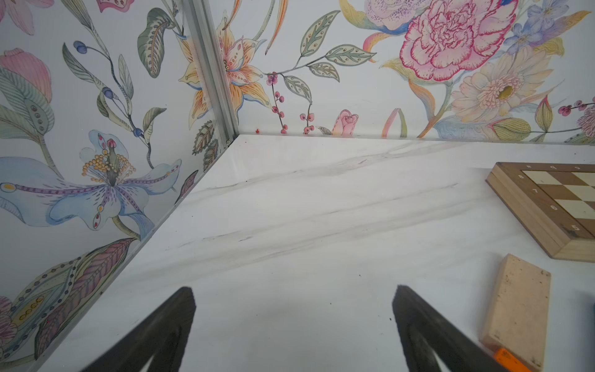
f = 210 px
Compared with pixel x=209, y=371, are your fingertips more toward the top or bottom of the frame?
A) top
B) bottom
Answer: A)
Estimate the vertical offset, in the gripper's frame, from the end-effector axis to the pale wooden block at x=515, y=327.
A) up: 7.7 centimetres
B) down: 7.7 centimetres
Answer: B)
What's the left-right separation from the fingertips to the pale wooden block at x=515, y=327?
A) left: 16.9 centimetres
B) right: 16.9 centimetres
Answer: B)
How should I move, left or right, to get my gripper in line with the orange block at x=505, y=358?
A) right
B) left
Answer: A)
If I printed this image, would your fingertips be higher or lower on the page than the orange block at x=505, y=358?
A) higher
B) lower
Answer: A)
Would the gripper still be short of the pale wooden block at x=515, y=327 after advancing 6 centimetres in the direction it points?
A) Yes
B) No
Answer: B)
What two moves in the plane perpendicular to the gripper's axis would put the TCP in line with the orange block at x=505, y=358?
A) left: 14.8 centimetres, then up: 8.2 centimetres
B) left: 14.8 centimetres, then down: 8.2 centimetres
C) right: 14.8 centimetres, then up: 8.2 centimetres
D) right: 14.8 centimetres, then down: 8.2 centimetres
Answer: D)
